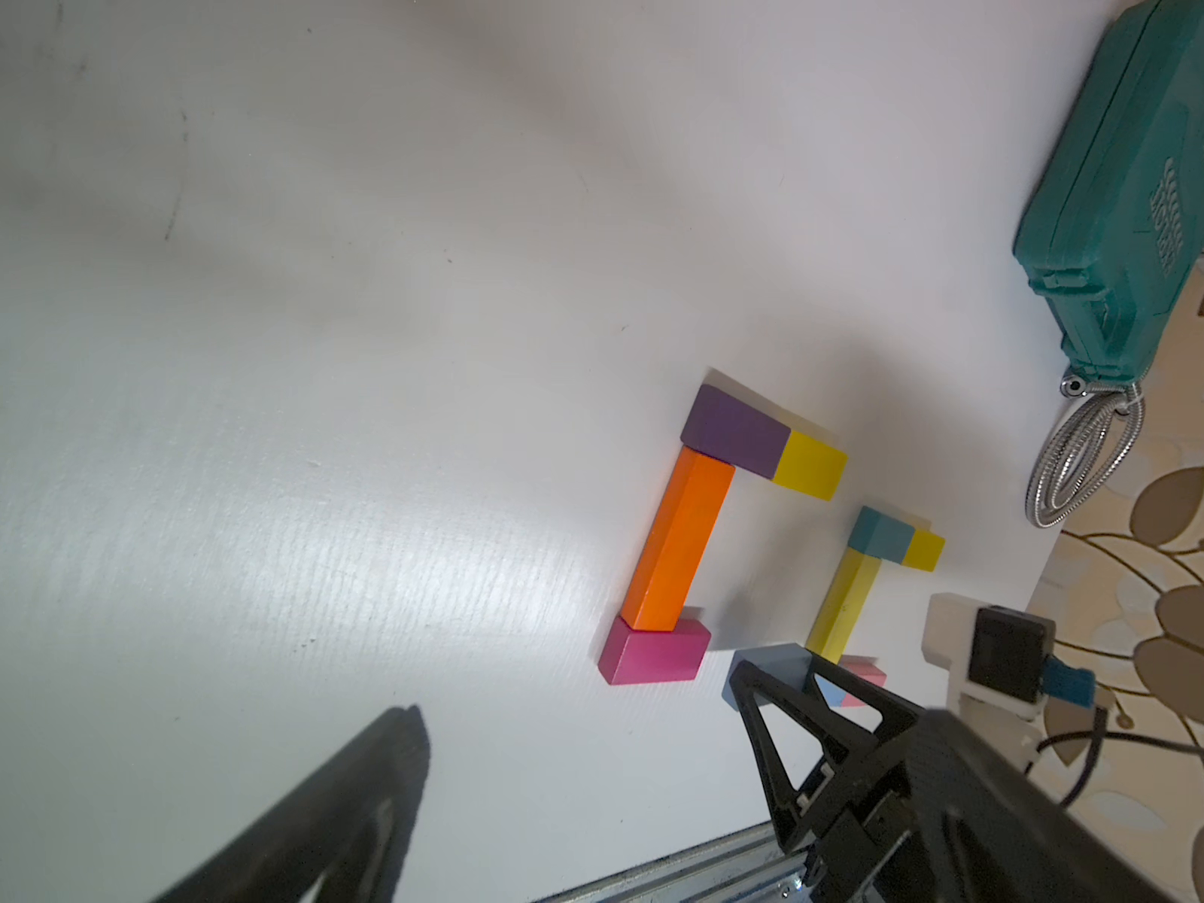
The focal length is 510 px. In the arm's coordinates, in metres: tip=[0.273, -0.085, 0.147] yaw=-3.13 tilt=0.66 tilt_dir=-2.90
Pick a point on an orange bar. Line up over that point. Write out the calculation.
Orange bar: pixel (698, 484)
Where the gripper would land: (463, 494)
Gap right in the image ≈ 0.106 m
Gap up in the image ≈ -0.017 m
Image right, in the arm's axes = (cos(yaw), sin(yaw)) = (cos(-3.13), sin(-3.13)) = (-1.000, -0.012)
Image up, in the arm's axes = (-sin(yaw), cos(yaw)) = (0.012, -1.000)
Move = gap right × image right + gap up × image up = 0.106 × (-1.000, -0.012) + (-0.017) × (0.012, -1.000) = (-0.106, 0.016) m
New position = tip + move = (0.273, -0.085) + (-0.106, 0.016) = (0.167, -0.069) m
Distance to move = √((-0.106)² + 0.016²) = 0.107 m
Lined up to begin with (within 0.02 m)? 0.107 ≥ 0.02, so no
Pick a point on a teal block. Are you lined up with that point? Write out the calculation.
Teal block: pixel (879, 537)
Where the gripper would land: (463, 494)
Gap right in the image ≈ 0.271 m
Gap up in the image ≈ -0.095 m
Image right, in the arm's axes = (cos(yaw), sin(yaw)) = (cos(-3.13), sin(-3.13)) = (-1.000, -0.012)
Image up, in the arm's axes = (-sin(yaw), cos(yaw)) = (0.012, -1.000)
Move = gap right × image right + gap up × image up = 0.271 × (-1.000, -0.012) + (-0.095) × (0.012, -1.000) = (-0.272, 0.092) m
New position = tip + move = (0.273, -0.085) + (-0.272, 0.092) = (0.001, 0.007) m
Distance to move = √((-0.272)² + 0.092²) = 0.287 m
Lined up (within 0.02 m)? 0.287 ≥ 0.02, so no
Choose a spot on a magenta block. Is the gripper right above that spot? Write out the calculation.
Magenta block: pixel (643, 656)
Where the gripper would land: (463, 494)
Gap right in the image ≈ 0.072 m
Gap up in the image ≈ -0.099 m
Image right, in the arm's axes = (cos(yaw), sin(yaw)) = (cos(-3.13), sin(-3.13)) = (-1.000, -0.012)
Image up, in the arm's axes = (-sin(yaw), cos(yaw)) = (0.012, -1.000)
Move = gap right × image right + gap up × image up = 0.072 × (-1.000, -0.012) + (-0.099) × (0.012, -1.000) = (-0.073, 0.098) m
New position = tip + move = (0.273, -0.085) + (-0.073, 0.098) = (0.200, 0.013) m
Distance to move = √((-0.073)² + 0.098²) = 0.122 m
Lined up (within 0.02 m)? 0.122 ≥ 0.02, so no
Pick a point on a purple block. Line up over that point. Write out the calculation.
Purple block: pixel (728, 430)
Where the gripper would land: (463, 494)
Gap right in the image ≈ 0.122 m
Gap up in the image ≈ 0.007 m
Image right, in the arm's axes = (cos(yaw), sin(yaw)) = (cos(-3.13), sin(-3.13)) = (-1.000, -0.012)
Image up, in the arm's axes = (-sin(yaw), cos(yaw)) = (0.012, -1.000)
Move = gap right × image right + gap up × image up = 0.122 × (-1.000, -0.012) + 0.007 × (0.012, -1.000) = (-0.122, -0.008) m
New position = tip + move = (0.273, -0.085) + (-0.122, -0.008) = (0.151, -0.093) m
Distance to move = √((-0.122)² + (-0.008)²) = 0.122 m
Lined up to begin with (within 0.02 m)? 0.122 ≥ 0.02, so no
